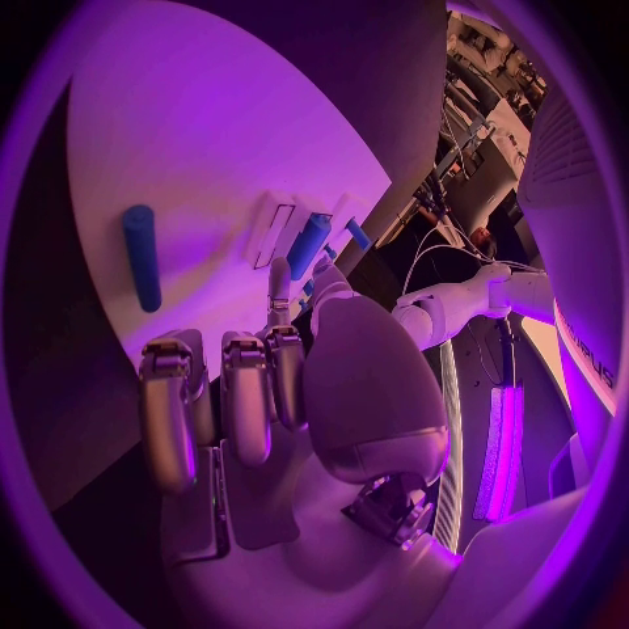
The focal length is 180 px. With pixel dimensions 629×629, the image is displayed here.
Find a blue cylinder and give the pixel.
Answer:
(142, 256)

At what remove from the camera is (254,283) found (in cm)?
18.2

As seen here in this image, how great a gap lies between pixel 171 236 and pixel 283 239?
0.085m

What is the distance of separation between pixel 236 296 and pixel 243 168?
11.1 centimetres

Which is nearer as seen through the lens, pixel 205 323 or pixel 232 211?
pixel 232 211

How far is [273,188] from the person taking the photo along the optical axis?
0.107 m

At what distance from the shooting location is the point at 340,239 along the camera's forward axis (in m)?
0.274

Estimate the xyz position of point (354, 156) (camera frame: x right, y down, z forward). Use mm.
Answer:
(43, -121, 141)

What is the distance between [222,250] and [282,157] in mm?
65

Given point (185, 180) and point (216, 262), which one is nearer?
point (185, 180)

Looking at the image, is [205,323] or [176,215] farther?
[205,323]

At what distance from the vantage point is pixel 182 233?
0.079m

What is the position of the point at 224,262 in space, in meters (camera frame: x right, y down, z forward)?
(-0.065, -0.031, 0.124)

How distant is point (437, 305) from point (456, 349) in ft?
10.309

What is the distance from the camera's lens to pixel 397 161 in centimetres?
22.8

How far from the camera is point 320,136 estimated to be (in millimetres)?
99

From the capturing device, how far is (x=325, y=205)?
171 mm

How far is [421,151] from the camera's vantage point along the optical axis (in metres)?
0.259
